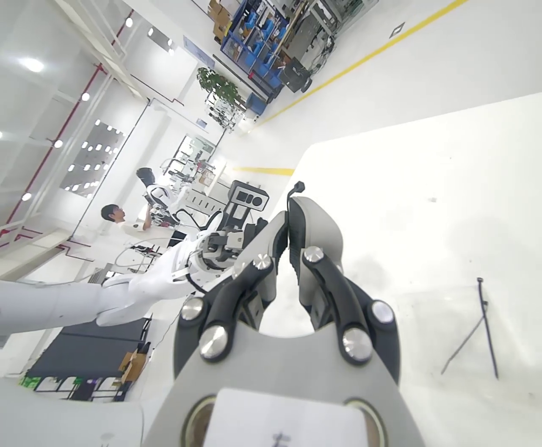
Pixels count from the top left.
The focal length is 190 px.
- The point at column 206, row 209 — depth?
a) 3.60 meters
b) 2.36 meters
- a
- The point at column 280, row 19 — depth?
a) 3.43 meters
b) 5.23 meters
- a
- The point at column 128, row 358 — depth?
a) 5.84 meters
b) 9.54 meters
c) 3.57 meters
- c
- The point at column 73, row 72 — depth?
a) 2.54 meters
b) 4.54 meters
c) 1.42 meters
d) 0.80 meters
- b
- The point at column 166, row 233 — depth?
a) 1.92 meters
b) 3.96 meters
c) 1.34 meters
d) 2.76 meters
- d
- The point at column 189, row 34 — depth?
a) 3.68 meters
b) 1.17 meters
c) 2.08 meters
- a
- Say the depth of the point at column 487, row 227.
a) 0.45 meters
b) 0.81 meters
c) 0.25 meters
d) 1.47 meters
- c
